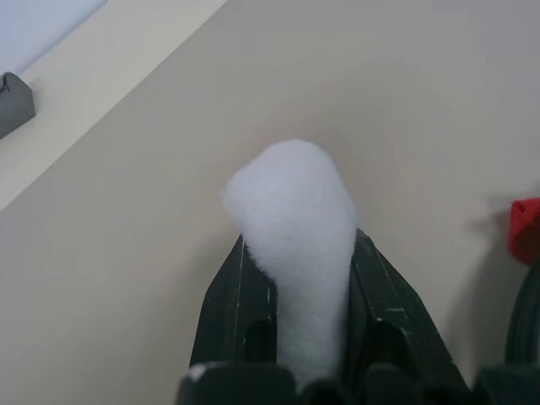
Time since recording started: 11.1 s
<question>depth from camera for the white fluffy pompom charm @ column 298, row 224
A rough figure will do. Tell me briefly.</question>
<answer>Somewhere near 0.07 m.</answer>
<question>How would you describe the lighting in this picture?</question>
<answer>The lighting is soft and rather dim, with gentle shadows on the surface.</answer>
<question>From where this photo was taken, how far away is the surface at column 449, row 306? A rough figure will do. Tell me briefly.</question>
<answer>Close to 0.10 m.</answer>
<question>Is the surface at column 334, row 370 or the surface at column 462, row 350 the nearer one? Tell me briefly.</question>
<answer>The surface at column 334, row 370 is nearer the lens.</answer>
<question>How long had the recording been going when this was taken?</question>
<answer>The recording had been going for 11.1 seconds.</answer>
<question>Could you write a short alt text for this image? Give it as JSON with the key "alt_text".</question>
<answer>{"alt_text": "A fluffy item between the dark jaws of a gripper, seen above a plain pale surface"}</answer>
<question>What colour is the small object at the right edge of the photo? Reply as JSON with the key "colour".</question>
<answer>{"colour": "red"}</answer>
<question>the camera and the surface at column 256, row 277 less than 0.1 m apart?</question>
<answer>yes</answer>
